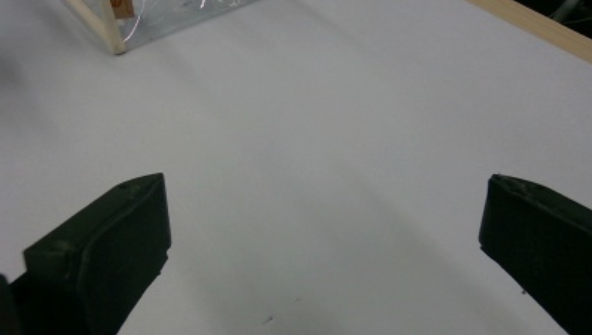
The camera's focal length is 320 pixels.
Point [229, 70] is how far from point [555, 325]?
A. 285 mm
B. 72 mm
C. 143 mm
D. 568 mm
A.
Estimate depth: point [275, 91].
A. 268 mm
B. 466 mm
A.
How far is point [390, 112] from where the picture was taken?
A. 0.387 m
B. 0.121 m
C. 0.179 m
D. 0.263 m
D.
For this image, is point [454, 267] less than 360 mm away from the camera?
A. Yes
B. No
A.
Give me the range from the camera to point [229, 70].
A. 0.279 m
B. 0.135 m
A.
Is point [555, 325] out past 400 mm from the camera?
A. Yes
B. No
B.
